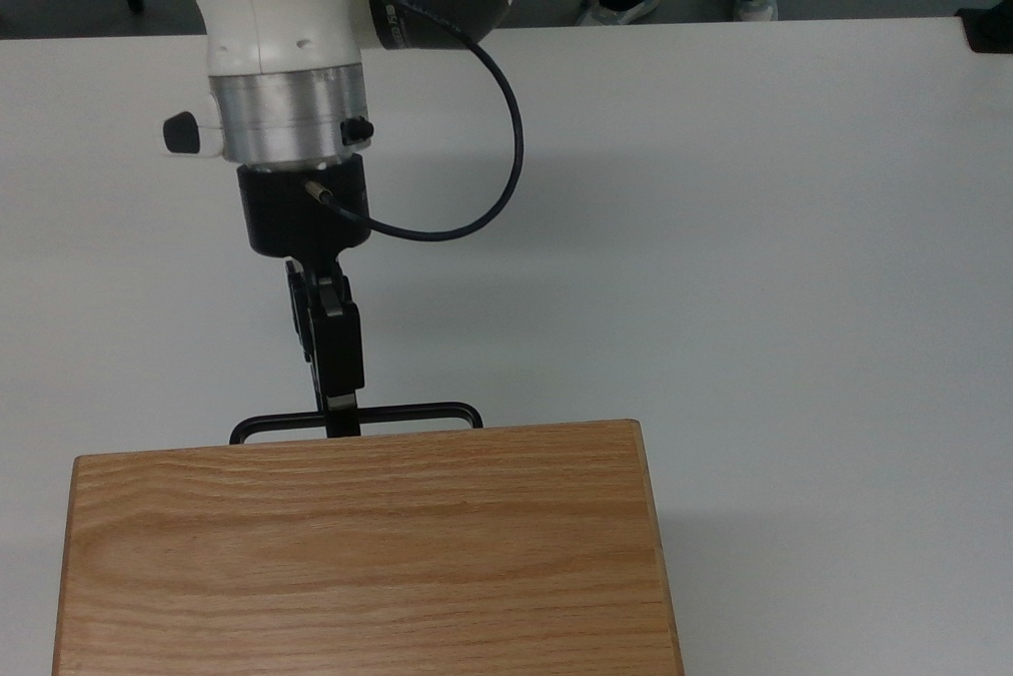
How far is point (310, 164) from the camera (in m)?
0.509
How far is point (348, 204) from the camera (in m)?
0.523
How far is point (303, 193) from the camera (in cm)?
51.1
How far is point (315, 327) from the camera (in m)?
0.505
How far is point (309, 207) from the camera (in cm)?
51.1
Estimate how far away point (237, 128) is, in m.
0.496
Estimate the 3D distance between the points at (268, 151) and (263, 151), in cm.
0.3
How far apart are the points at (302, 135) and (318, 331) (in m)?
0.109
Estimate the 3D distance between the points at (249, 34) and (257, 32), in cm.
0.5
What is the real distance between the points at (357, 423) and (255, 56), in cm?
22.9
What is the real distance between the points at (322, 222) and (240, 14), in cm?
11.8
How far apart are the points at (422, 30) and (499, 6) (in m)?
0.051
